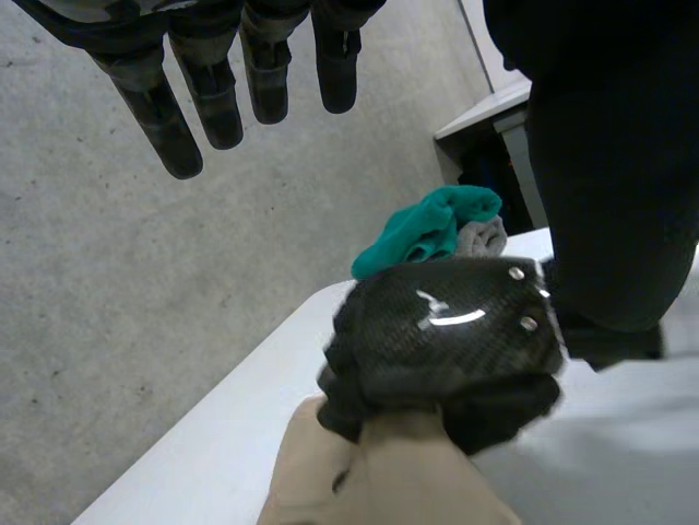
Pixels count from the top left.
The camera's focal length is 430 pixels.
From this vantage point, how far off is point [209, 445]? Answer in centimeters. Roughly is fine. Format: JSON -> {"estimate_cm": 55}
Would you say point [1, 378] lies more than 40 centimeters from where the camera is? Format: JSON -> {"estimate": true}
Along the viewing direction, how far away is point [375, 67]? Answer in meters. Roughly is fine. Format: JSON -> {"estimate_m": 1.45}
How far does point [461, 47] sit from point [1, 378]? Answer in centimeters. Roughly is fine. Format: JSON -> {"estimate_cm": 241}
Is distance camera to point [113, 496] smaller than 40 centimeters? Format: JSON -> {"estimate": false}
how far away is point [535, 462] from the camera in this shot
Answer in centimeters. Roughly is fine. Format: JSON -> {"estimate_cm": 31}
